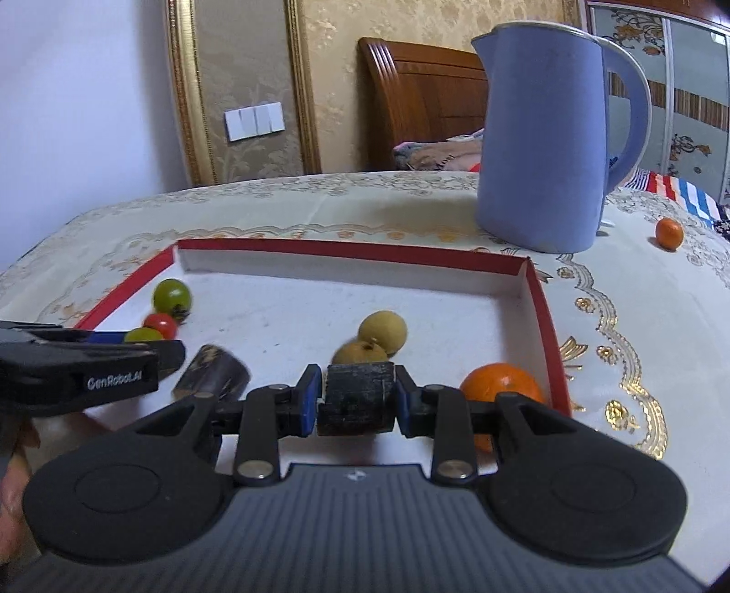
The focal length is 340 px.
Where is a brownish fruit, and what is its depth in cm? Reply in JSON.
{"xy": [383, 328], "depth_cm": 19.5}
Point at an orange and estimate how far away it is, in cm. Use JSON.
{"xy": [485, 382], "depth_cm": 14.4}
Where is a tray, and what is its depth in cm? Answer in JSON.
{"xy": [279, 303], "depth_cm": 26.0}
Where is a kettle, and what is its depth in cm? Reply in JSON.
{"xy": [546, 178], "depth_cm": 27.8}
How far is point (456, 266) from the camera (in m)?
0.243
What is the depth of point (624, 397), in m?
0.152
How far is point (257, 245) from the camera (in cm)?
28.4
